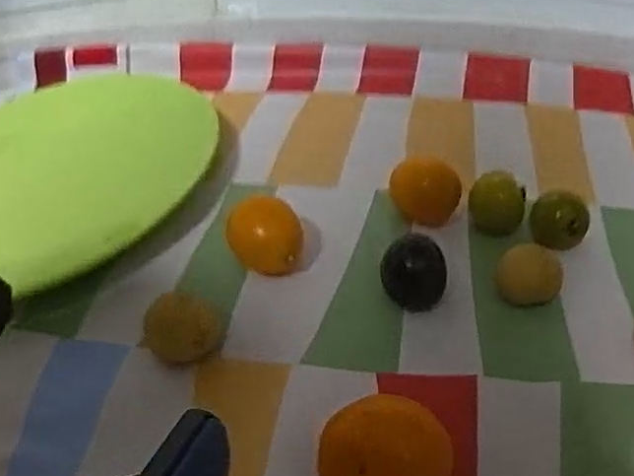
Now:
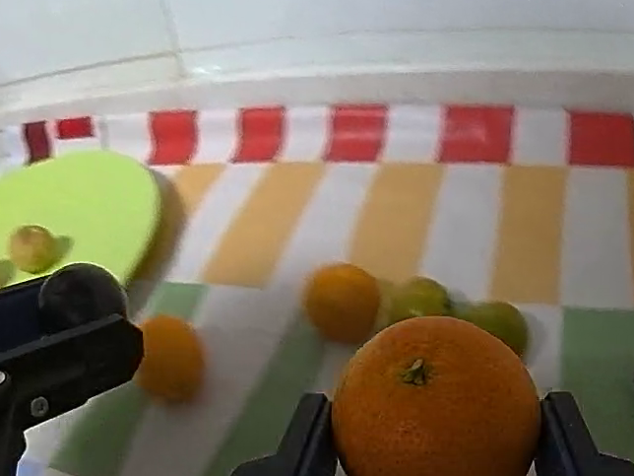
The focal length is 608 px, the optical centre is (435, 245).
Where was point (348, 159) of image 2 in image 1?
[383, 92]
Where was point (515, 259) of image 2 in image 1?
[552, 172]
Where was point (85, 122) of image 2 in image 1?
[107, 50]
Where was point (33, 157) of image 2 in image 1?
[42, 83]
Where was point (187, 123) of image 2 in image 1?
[221, 54]
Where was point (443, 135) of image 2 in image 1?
[467, 78]
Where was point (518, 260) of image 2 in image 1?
[554, 173]
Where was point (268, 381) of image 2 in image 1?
[360, 258]
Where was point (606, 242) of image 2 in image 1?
[621, 164]
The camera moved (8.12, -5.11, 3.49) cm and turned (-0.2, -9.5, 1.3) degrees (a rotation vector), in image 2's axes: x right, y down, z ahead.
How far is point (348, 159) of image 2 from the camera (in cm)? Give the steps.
Match in image 1: (383, 92)
Lens distortion: small
Corrected for the turn = (383, 92) rotated by (0.2, 9.5, -1.3) degrees = (481, 90)
Shift in x = 481 − 348 = 133 px
Pixels from centre = 481 − 435 = 46 px
Depth = (focal length × move right − pixels from centre × move ahead) / shift = (608 × 8.12 − 46 × 3.49) / 133 = (4936.96 − 160.54) / 133 = 4776.42 / 133 = 35.9 cm
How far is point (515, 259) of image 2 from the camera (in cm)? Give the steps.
Match in image 1: (552, 172)
Lens distortion: small
Corrected for the turn = (552, 172) rotated by (0.2, 9.5, -1.3) degrees = (659, 162)
Shift in x = 659 − 515 = 144 px
Pixels from centre = 659 − 435 = 224 px
Depth = (focal length × move right − pixels from centre × move ahead) / shift = (608 × 8.12 − 224 × 3.49) / 144 = (4936.96 − 781.76) / 144 = 4155.2 / 144 = 28.9 cm
